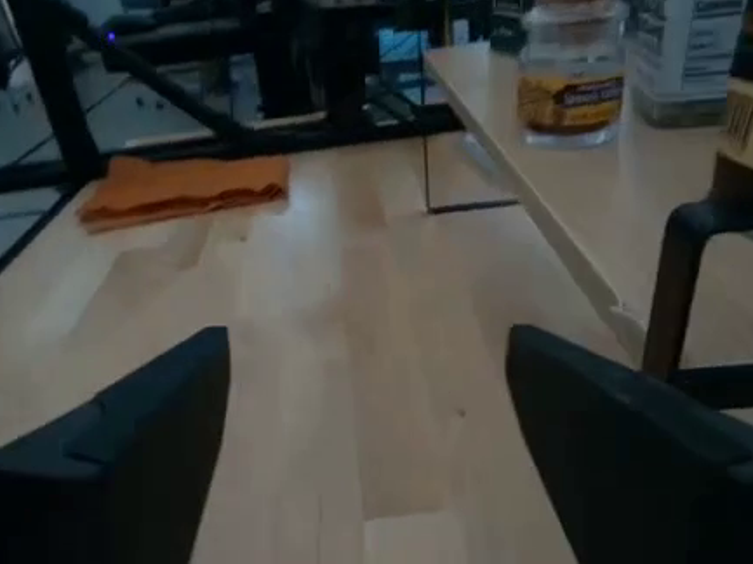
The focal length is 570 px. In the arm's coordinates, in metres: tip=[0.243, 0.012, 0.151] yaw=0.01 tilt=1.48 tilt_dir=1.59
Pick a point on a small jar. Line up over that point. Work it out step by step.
Small jar: pixel (571, 61)
Where the gripper would land: below the image
Error right in the image ≈ 0.093 m
Error up in the image ≈ 0.140 m
Image right, in the arm's axes = (cos(yaw), sin(yaw)) = (cos(0.01), sin(0.01)) = (1.000, 0.010)
Image up, in the arm's axes = (-sin(yaw), cos(yaw)) = (-0.010, 1.000)
Move = error right * image right + error up * image up = 0.093 * (1.000, 0.010) + 0.140 * (-0.010, 1.000) = (0.092, 0.141) m
Goal = tip + move = (0.243, 0.012) + (0.092, 0.141) = (0.335, 0.153) m
Length of the move = sqrt(0.092^2 + 0.141^2) = 0.168 m
Lined up already (within 0.02 m)? 0.168 >= 0.02, so no
